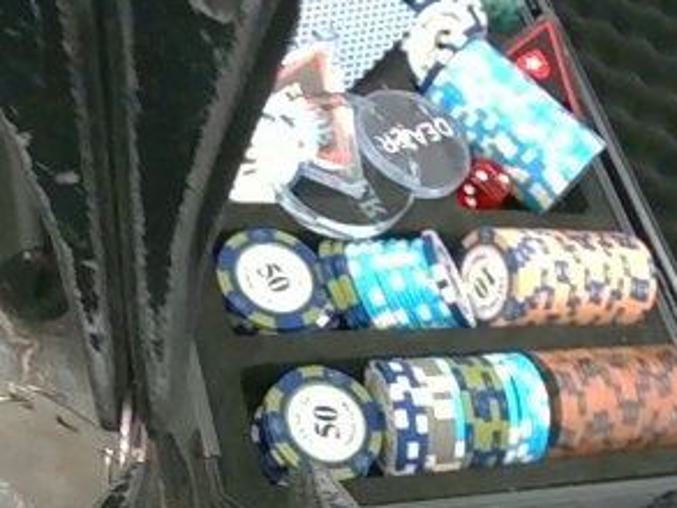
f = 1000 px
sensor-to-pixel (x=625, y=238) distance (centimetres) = 40.1
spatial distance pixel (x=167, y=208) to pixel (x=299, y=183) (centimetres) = 23.3
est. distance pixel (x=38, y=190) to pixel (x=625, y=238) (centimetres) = 30.8
